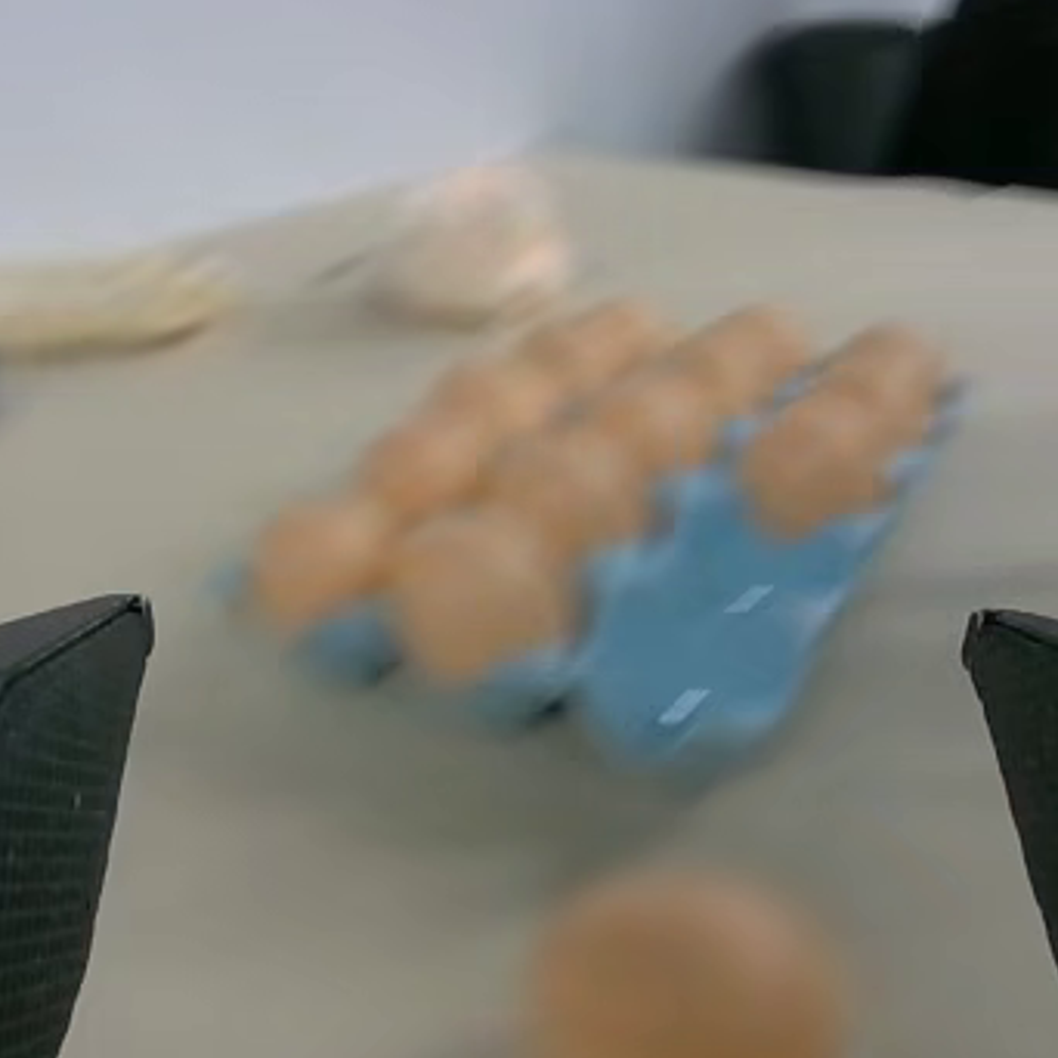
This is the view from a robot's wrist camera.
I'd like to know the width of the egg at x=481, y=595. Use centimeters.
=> Best guess: 3.6 centimeters.
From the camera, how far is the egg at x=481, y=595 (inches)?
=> Estimated at 9.9 inches.
